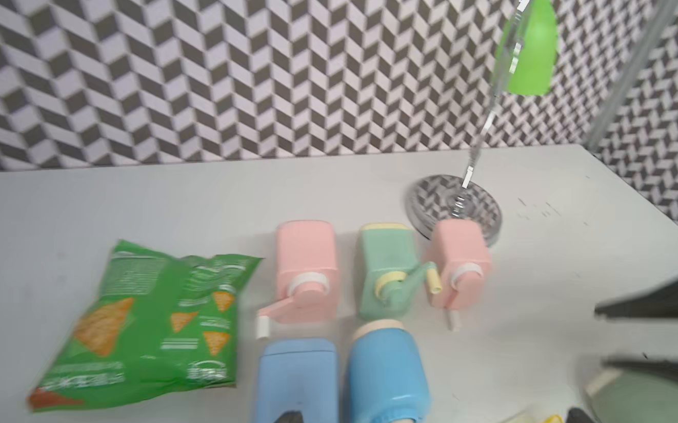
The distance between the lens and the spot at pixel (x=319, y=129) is 58.1 centimeters.
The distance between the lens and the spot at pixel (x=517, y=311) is 38.6 centimeters.
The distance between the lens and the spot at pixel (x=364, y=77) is 54.2 centimeters.
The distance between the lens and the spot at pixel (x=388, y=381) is 24.2 centimeters.
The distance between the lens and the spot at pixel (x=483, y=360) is 34.1 centimeters.
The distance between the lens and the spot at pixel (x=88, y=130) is 51.4 centimeters.
